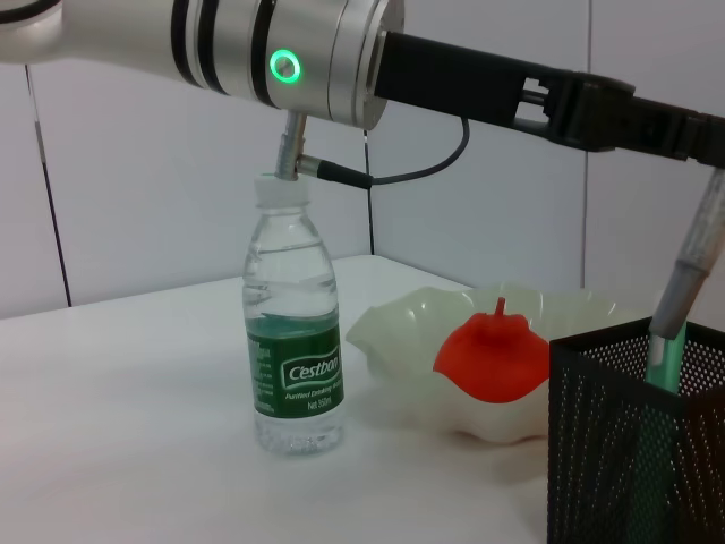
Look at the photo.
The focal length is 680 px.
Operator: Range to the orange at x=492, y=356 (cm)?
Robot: 44.6 cm
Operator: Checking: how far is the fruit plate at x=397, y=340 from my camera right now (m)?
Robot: 0.539 m
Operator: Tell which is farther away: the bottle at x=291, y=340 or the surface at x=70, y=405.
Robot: the surface at x=70, y=405
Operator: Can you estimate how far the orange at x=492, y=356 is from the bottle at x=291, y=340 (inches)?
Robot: 5.2 in
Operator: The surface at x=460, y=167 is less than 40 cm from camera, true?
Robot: no
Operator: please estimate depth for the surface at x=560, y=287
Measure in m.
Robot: 0.657 m
